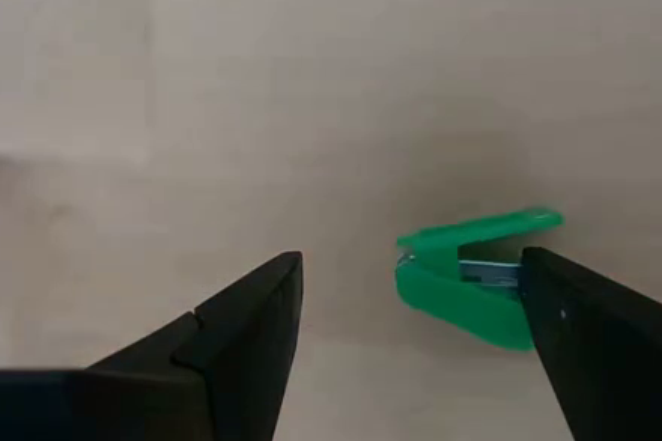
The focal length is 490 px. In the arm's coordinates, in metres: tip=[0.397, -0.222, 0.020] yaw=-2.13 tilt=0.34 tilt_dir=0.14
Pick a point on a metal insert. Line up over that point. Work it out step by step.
Metal insert: at (494, 274)
Where the gripper would land: (415, 258)
Offset right in the picture ≈ 0.019 m
Offset up in the picture ≈ -0.004 m
Picture right, in the arm's axes = (cos(yaw), sin(yaw)) = (cos(-2.13), sin(-2.13)) = (-0.531, -0.848)
Picture up, in the arm's axes = (-sin(yaw), cos(yaw)) = (0.848, -0.531)
Move = offset right · picture right + offset up · picture up = 0.019 · (-0.531, -0.848) + (-0.004) · (0.848, -0.531) = (-0.013, -0.014) m
New position = tip + move = (0.397, -0.222) + (-0.013, -0.014) = (0.384, -0.236) m
Length of the move = √((-0.013)² + (-0.014)²) = 0.019 m
Lined up before the move (within 0.02 m)? 0.019 < 0.02, so yes
